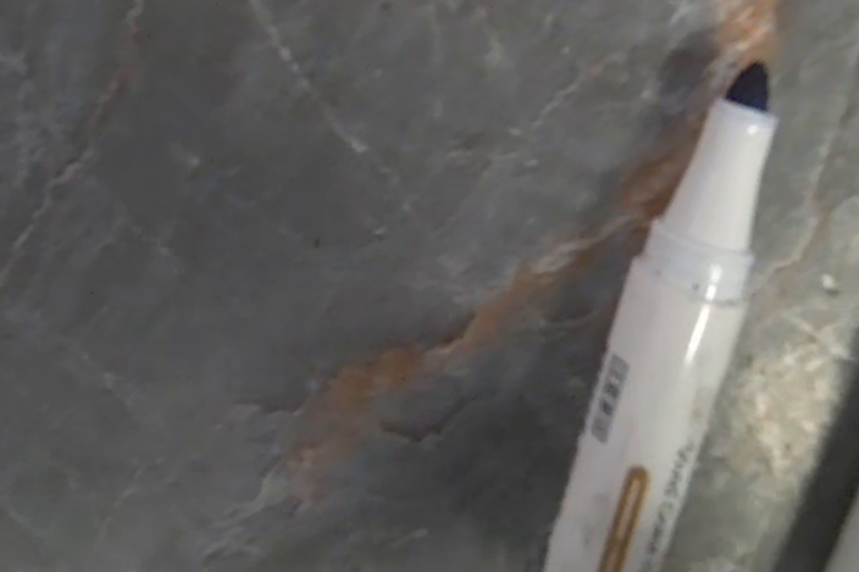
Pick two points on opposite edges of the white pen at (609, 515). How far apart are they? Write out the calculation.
Actual size ≈ 1.3 cm
Edge pixels: (563, 502), (670, 534)
Size in the image = sqrt((670 - 563)^2 + (534 - 502)^2) = 112 px
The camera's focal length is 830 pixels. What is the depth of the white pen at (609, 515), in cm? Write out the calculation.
Depth = focal length * actual size / size in the image = 830 * 1.3 / 112 = 9.6 cm
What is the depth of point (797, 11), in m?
0.093
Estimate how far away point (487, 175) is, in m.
0.100
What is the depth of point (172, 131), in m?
0.101
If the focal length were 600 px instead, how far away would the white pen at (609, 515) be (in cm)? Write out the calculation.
Depth = focal length * actual size / size in the image = 600 * 1.3 / 112 = 7.0 cm
